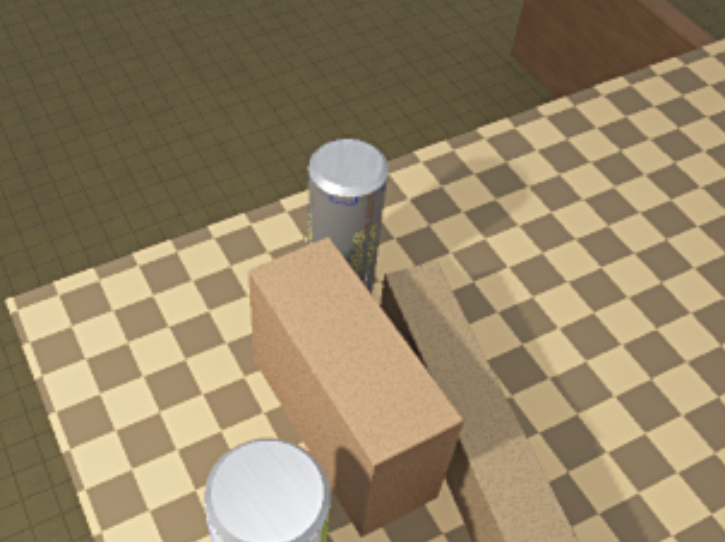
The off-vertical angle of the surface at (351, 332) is 90 degrees.
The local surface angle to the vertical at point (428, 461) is 0 degrees.
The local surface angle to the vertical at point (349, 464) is 0 degrees.
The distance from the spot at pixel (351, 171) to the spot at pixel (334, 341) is 12.1 centimeters.
